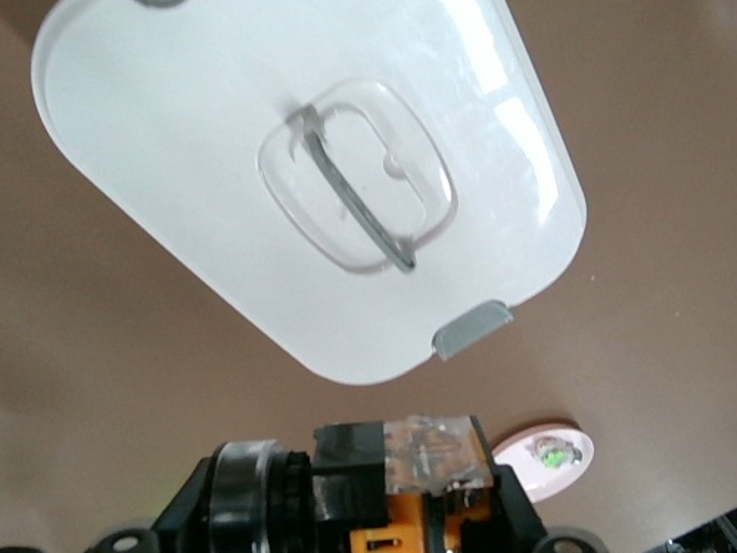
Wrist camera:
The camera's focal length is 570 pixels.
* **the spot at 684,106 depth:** 530 mm
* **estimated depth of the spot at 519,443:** 786 mm
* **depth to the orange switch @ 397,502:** 122 mm
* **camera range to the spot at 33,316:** 529 mm
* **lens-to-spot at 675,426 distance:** 876 mm
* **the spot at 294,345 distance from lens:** 410 mm
